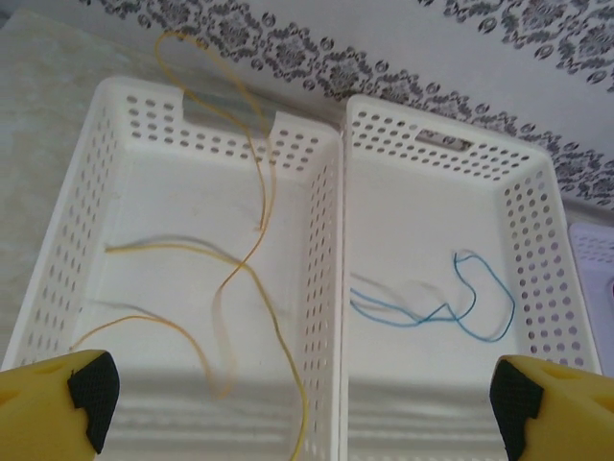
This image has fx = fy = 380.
depth check: point column 540, row 375 vs point column 584, row 247, which is farther
Answer in JSON. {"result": "point column 584, row 247"}
depth check: point column 513, row 276 vs point column 503, row 87, which is farther
Answer in JSON. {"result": "point column 513, row 276"}
I want to know how far point column 399, row 427 is from the camera. (Unit: m) Answer in JSON. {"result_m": 0.350}
